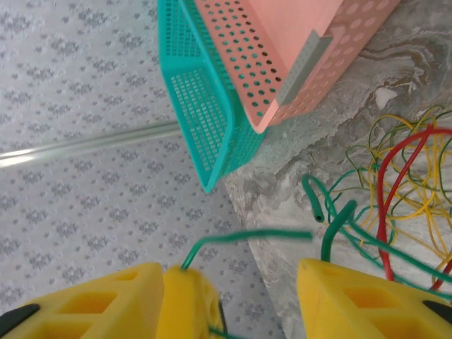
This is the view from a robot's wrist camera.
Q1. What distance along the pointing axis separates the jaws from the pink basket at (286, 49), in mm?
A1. 324 millimeters.

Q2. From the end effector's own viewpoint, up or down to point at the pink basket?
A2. In the picture, up.

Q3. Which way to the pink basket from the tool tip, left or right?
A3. From what I can see, right.

